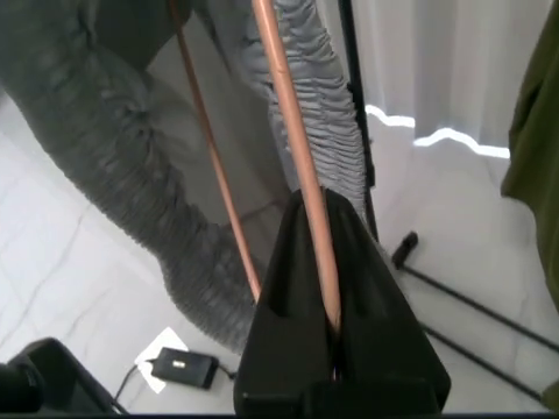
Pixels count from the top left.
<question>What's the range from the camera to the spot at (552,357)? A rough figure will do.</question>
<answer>about 0.94m</answer>
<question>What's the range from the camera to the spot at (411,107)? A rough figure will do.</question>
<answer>about 1.48m</answer>
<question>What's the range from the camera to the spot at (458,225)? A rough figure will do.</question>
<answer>about 1.26m</answer>
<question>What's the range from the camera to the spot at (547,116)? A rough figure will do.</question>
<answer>about 0.56m</answer>
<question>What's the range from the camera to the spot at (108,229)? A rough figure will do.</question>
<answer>about 1.70m</answer>
